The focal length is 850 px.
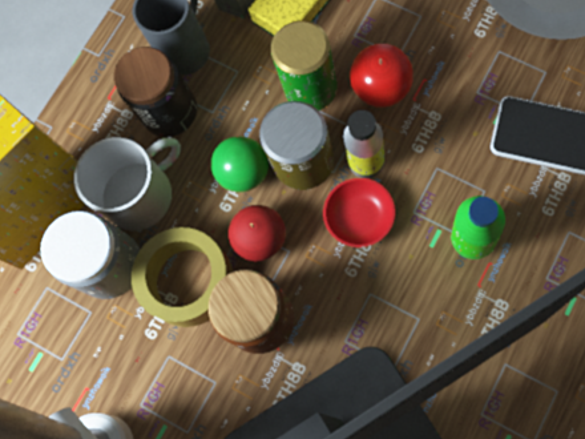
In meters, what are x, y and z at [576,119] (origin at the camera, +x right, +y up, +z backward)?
(0.342, 0.121, -0.996)

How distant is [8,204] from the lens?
0.92m

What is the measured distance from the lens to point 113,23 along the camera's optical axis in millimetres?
1114

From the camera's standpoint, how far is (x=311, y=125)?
0.93 m

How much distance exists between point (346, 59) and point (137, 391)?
0.47 m

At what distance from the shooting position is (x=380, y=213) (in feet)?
3.28

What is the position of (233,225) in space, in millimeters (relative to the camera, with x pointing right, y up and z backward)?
(-67, -7, -971)

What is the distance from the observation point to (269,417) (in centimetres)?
95.4

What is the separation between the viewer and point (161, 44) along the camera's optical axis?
1.00m

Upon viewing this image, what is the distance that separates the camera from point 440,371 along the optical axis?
0.55m

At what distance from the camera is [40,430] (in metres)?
0.73

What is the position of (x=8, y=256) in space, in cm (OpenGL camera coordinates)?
(-32.4, -4.1, -99.7)

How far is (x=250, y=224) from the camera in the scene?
0.95 meters
